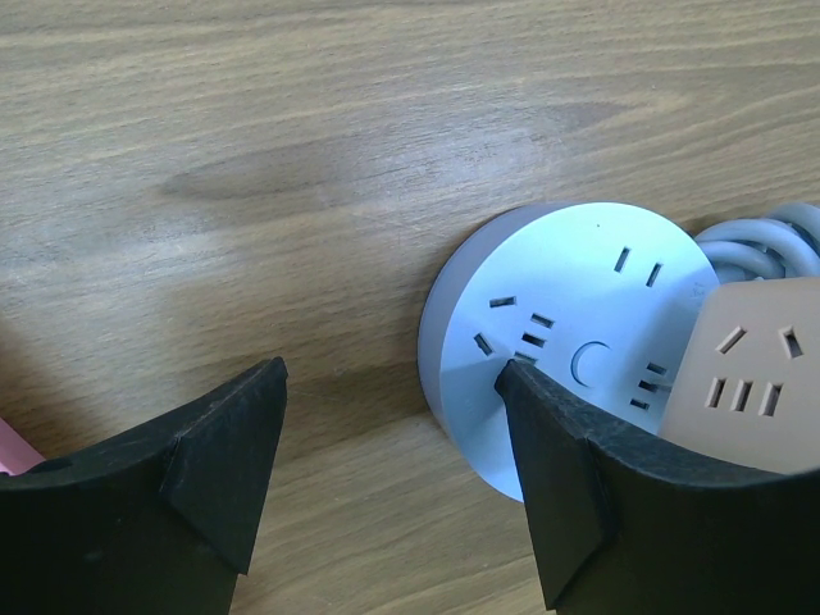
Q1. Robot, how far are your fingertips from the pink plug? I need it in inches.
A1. 3.9 inches

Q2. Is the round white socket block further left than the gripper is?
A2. no

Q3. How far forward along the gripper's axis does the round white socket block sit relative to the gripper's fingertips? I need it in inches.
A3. 0.7 inches

